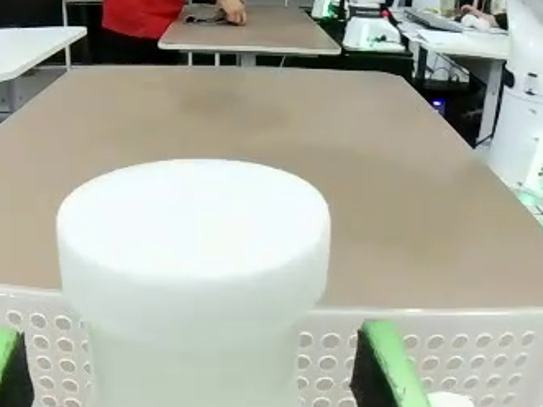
Operator: Let me know the depth of the point at column 538, row 383.
Robot: The point at column 538, row 383 is at a depth of 26.3 cm.
Operator: Is the point at column 479, row 360 at less than 20 cm from the camera?
Robot: no
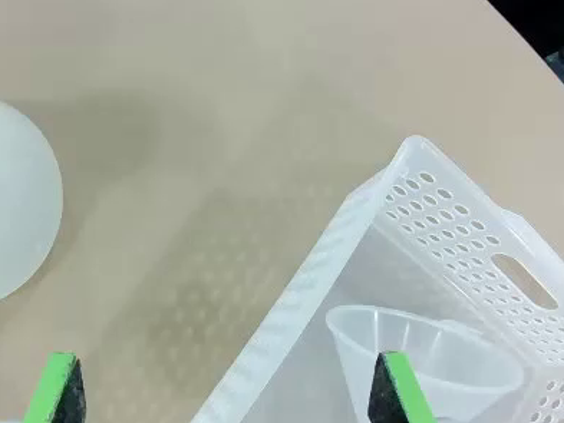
Operator: Let me know the depth of the point at column 373, row 103.
Robot: The point at column 373, row 103 is at a depth of 30.3 cm.
Operator: Is the point at column 383, row 286 at less than 60 cm from the camera?
Robot: yes
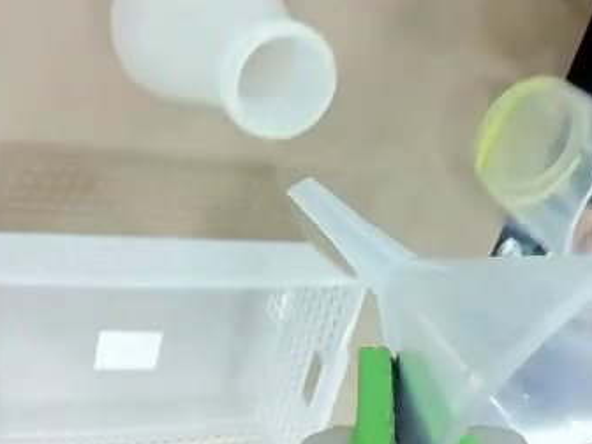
Operator: Let me know the depth of the point at column 369, row 14.
Robot: The point at column 369, row 14 is at a depth of 43.5 cm.
Operator: Is the point at column 446, row 9 at less than 88 cm from the camera?
Robot: yes
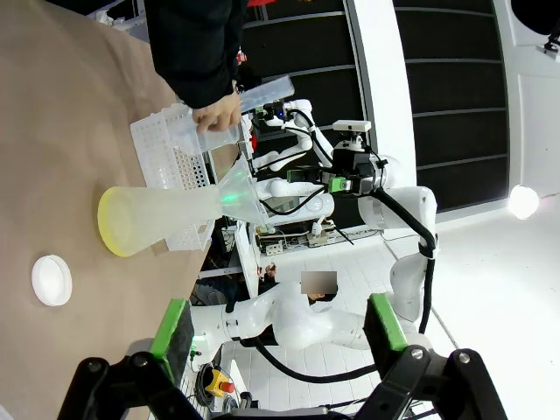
Operator: Let me know the depth of the point at column 432, row 327.
Robot: The point at column 432, row 327 is at a depth of 305.0 cm.
Operator: Is the point at column 363, row 309 at less than 300 cm from the camera?
Robot: no
